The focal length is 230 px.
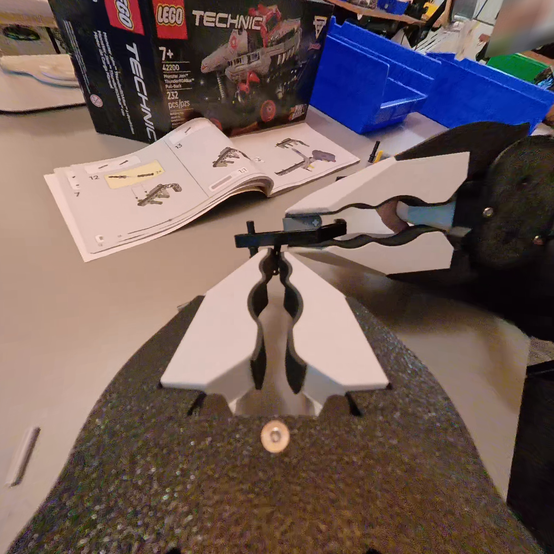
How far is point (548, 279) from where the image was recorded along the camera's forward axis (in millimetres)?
202

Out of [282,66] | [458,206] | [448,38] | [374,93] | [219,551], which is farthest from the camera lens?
[448,38]

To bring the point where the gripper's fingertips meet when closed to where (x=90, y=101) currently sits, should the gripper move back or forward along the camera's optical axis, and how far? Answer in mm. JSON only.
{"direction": "forward", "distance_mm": 108}

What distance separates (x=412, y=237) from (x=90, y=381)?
216 mm

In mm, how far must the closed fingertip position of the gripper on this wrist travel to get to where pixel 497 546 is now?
134

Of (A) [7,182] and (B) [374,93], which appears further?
(B) [374,93]

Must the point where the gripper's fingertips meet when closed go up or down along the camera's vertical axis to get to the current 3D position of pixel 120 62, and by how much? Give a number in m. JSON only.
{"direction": "up", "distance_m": 0.198}

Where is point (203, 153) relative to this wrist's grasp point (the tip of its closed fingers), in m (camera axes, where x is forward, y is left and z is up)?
(0.104, 0.081, 0.122)

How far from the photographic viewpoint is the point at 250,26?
0.26 meters

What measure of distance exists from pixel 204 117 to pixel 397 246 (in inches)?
11.12

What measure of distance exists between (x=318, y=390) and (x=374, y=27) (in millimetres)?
4074

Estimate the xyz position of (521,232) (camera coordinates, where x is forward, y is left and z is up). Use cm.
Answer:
(13.9, -14.6, 2.7)

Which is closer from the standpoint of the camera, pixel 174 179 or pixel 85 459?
pixel 85 459

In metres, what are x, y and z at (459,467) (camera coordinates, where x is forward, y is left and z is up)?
(0.049, -0.038, -0.040)

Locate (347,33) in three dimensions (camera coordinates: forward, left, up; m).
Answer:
(0.531, -0.162, 0.556)

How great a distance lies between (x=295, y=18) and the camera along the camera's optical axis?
0.29 metres

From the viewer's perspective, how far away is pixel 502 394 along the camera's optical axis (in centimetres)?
18.9

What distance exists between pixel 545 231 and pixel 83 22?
0.40 m

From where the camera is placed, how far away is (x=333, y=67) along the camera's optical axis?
15.90 inches

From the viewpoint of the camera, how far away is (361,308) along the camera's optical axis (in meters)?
0.09

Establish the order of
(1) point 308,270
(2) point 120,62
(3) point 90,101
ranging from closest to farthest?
(1) point 308,270 → (2) point 120,62 → (3) point 90,101

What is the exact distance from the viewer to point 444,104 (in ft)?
1.82

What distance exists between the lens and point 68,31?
21.7 cm

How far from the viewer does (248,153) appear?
0.32 meters

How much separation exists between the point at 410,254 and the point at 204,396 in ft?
0.45

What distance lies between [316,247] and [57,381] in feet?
0.57

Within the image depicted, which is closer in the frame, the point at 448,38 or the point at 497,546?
the point at 497,546
